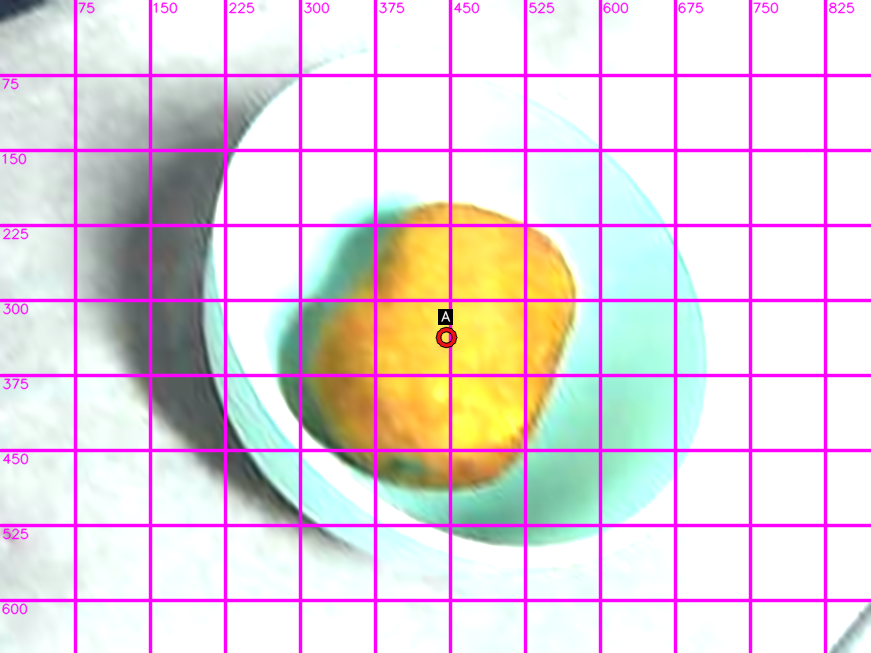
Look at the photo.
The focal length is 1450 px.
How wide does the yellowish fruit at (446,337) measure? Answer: 0.05 meters
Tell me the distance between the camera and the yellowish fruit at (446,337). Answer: 0.31 meters
